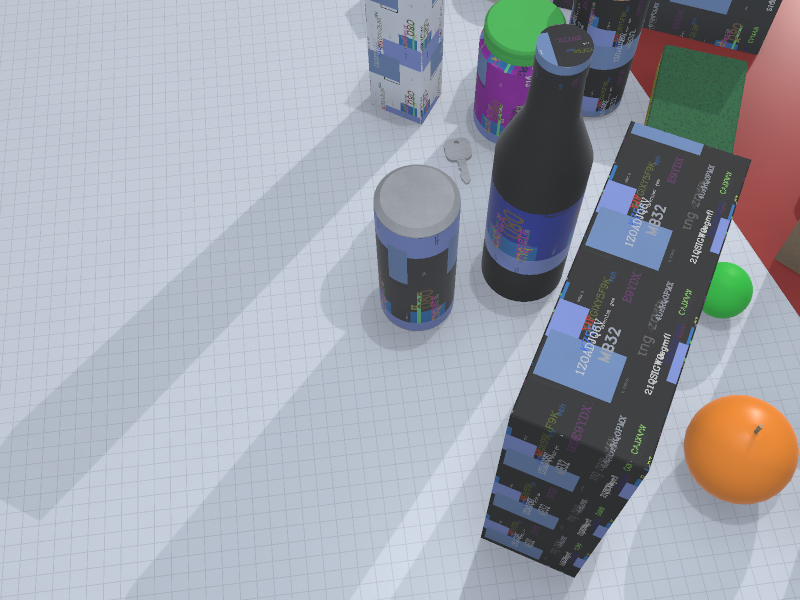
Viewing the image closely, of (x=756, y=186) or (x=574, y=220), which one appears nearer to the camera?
(x=574, y=220)

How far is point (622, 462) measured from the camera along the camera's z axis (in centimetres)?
40.6

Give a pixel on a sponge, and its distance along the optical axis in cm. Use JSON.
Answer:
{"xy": [697, 96], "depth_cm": 73.2}

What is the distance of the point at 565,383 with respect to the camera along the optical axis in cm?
42.1

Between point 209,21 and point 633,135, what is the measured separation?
0.466 meters

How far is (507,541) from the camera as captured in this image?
58.6cm

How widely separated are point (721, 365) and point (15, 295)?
1.672 ft

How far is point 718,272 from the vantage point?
2.135ft

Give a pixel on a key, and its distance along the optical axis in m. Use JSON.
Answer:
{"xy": [459, 155], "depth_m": 0.743}

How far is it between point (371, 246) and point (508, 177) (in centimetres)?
16.9

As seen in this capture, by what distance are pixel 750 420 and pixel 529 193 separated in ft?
0.631

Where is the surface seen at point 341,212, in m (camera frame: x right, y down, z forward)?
(-0.045, -0.067, 0.724)

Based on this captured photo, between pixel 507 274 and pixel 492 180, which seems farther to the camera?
pixel 507 274

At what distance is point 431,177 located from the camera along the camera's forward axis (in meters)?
0.575

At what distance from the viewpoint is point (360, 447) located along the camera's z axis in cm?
63.6

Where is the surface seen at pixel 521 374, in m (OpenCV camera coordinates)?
(0.085, 0.052, 0.659)

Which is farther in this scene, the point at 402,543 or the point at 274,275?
the point at 274,275

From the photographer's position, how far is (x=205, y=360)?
2.190ft

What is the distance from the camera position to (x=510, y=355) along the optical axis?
0.666 metres
